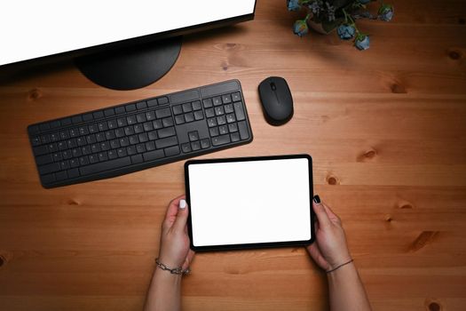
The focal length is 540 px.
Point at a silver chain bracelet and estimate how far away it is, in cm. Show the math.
Pixel: (172, 270)
Opposite edges: (155, 263), (188, 273)
Apparent size = √((188 − 155)² + (273 − 263)²) = 34 px
Physical size ≈ 6.7 cm
Depth = focal length × physical size / apparent size = 540 × 6.7 / 34 = 106.4 cm
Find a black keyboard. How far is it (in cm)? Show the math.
Pixel: (139, 133)
Opposite edges: (35, 156), (246, 110)
Apparent size = √((246 − 35)² + (156 − 110)²) = 216 px
Physical size ≈ 43.4 cm
Depth = focal length × physical size / apparent size = 540 × 43.4 / 216 = 108.5 cm
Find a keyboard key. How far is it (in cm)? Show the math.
Pixel: (106, 165)
Opposite edges: (79, 171), (130, 160)
Apparent size = √((130 − 79)² + (171 − 160)²) = 52 px
Physical size ≈ 10.5 cm
Depth = focal length × physical size / apparent size = 540 × 10.5 / 52 = 109.0 cm
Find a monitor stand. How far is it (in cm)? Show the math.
Pixel: (131, 64)
Opposite edges: (83, 74), (178, 54)
Apparent size = √((178 − 83)² + (74 − 54)²) = 97 px
Physical size ≈ 20.1 cm
Depth = focal length × physical size / apparent size = 540 × 20.1 / 97 = 111.9 cm
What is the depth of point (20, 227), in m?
1.081
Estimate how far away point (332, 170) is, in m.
1.107
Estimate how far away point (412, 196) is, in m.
1.111
